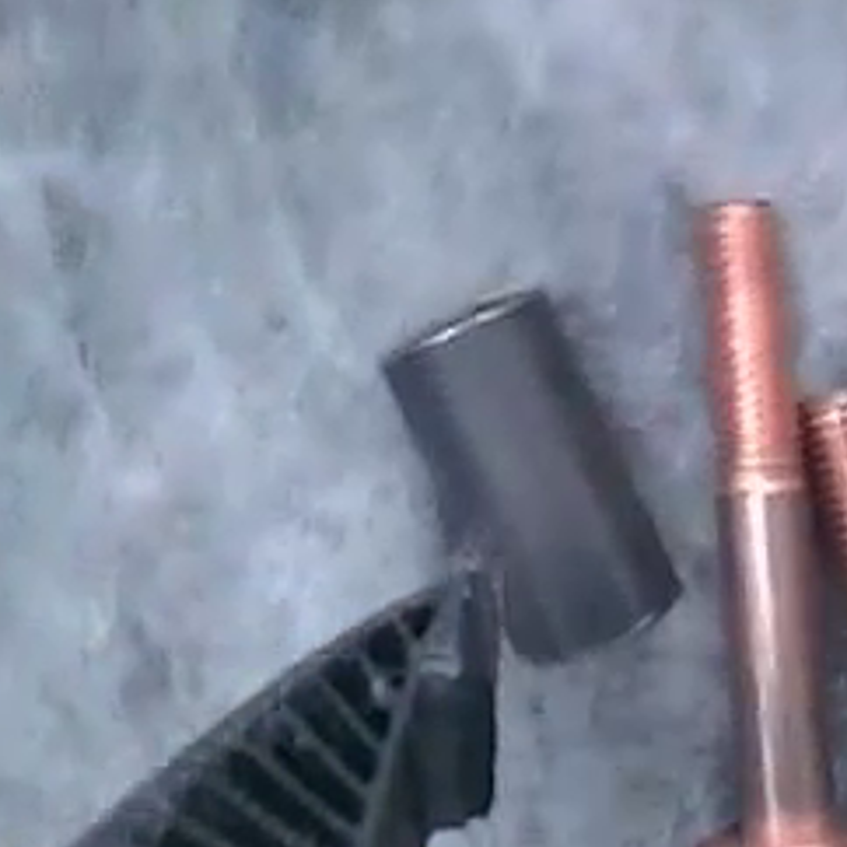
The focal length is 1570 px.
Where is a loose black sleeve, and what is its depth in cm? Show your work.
Position in the image: (530, 474)
Opposite edges: (459, 314), (599, 646)
Apparent span = sqrt((599 - 459)^2 + (646 - 314)^2) = 360 px
Real span ≈ 3.5 cm
Distance = focal length * real span / apparent span = 1570 * 3.5 / 360 = 15.3 cm
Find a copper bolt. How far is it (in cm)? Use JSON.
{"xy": [754, 582], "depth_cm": 16.3}
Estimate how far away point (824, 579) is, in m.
0.169
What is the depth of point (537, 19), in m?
0.167
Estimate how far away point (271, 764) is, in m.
0.104
